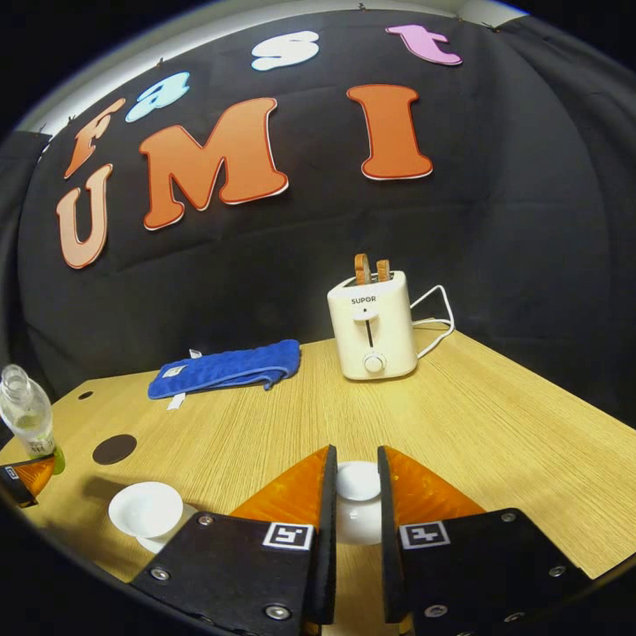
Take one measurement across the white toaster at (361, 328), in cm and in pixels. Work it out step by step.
Actual size ≈ 11.8 cm
Edges: (334, 333), (411, 321)
Apparent size = √((411 − 334)² + (333 − 321)²) = 78 px
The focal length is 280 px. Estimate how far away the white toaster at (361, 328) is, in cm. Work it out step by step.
Depth = focal length × actual size / apparent size = 280 × 11.8 / 78 = 42.4 cm
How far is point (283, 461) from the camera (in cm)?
27.3
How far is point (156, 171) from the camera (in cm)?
44.9
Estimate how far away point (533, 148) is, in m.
0.424
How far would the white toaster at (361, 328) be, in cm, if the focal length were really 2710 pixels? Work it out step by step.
Depth = focal length × actual size / apparent size = 2710 × 11.8 / 78 = 410.0 cm
